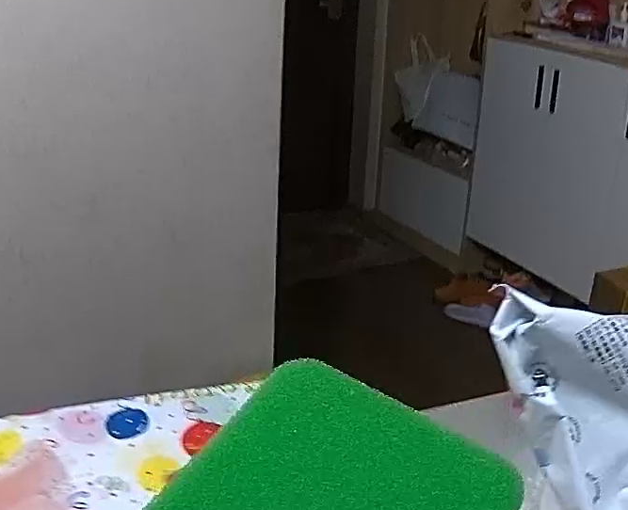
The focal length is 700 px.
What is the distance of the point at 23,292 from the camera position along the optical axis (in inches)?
47.55

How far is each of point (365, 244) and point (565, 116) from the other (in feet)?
3.574

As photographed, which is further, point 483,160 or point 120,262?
point 483,160

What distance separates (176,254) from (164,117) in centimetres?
26.9

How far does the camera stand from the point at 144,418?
0.578 m

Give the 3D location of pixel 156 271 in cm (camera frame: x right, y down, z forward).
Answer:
(-29.9, 2.8, 133.0)

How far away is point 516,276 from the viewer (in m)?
2.600

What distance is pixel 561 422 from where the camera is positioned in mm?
202

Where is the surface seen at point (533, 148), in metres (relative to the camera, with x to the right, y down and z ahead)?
(0.748, -0.384, 2.337)

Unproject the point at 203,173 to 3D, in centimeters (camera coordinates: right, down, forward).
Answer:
(-20.3, -15.5, 130.5)

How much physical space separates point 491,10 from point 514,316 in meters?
2.467

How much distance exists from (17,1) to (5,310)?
551 millimetres

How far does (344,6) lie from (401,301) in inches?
54.10

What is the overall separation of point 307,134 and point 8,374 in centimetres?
211.4

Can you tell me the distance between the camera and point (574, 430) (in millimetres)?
201

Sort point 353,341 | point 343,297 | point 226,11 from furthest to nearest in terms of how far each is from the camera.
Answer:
point 343,297 > point 353,341 > point 226,11

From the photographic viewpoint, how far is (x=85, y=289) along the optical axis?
126.5 centimetres

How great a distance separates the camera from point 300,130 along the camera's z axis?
3.109 metres

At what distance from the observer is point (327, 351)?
219.2 centimetres

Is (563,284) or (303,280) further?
(303,280)

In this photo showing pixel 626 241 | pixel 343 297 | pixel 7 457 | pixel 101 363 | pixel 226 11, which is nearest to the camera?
pixel 7 457

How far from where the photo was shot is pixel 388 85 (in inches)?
121.03
